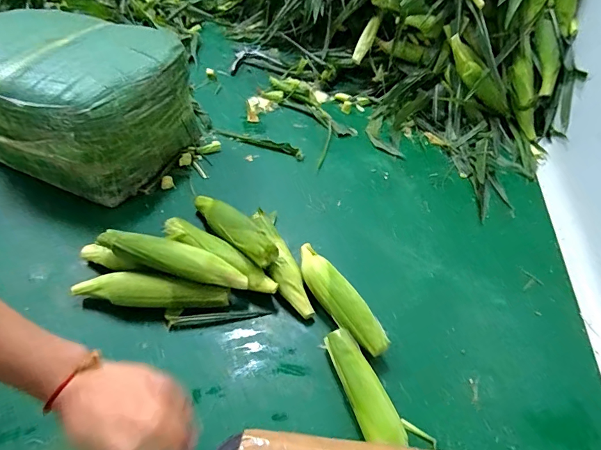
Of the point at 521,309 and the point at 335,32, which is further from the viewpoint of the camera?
the point at 335,32

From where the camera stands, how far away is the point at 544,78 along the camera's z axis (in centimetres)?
103.2

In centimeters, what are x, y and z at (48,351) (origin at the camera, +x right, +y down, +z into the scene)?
(-23.2, 11.7, 37.4)

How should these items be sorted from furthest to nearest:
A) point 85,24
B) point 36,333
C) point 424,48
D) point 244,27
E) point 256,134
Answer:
point 244,27 > point 424,48 > point 256,134 > point 85,24 > point 36,333

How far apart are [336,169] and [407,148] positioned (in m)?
0.223

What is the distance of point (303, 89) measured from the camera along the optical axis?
114.4 centimetres

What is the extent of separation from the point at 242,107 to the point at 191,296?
24.74 inches

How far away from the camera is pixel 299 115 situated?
1.106 m

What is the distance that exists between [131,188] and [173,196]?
85mm

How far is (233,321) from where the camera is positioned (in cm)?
68.2

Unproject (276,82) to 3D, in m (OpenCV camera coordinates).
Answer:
(-0.070, -0.429, 1.191)

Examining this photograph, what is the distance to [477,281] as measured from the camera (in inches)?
29.97

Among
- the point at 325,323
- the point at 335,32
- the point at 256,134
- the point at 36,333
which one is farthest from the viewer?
the point at 335,32

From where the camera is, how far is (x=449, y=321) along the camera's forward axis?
0.699m

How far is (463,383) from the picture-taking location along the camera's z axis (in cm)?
63.1

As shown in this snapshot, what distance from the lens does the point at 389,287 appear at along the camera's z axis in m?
0.743

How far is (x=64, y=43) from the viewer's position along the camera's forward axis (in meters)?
0.799

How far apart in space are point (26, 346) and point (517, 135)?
115.5 centimetres

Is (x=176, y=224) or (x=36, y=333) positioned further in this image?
(x=176, y=224)

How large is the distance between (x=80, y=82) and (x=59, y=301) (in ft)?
1.273

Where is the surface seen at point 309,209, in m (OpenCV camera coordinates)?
(0.021, -0.034, 0.861)

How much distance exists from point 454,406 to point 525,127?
2.706 feet

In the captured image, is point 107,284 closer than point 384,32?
Yes
